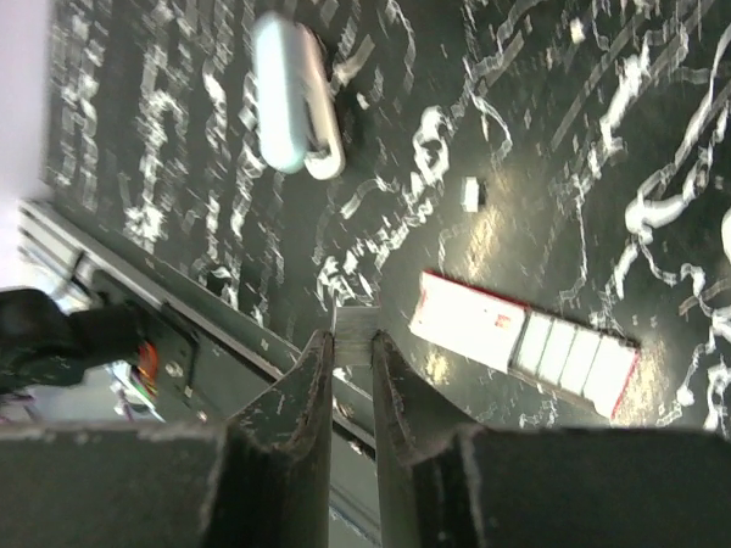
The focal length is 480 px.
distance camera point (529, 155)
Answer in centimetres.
approximately 26.7 cm
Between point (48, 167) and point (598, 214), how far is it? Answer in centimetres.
approximately 65.1 cm
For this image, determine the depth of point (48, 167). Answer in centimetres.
approximately 61.0 cm
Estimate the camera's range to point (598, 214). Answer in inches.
approximately 9.8 in
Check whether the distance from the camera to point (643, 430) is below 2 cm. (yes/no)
no
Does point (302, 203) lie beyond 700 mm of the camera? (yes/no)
no
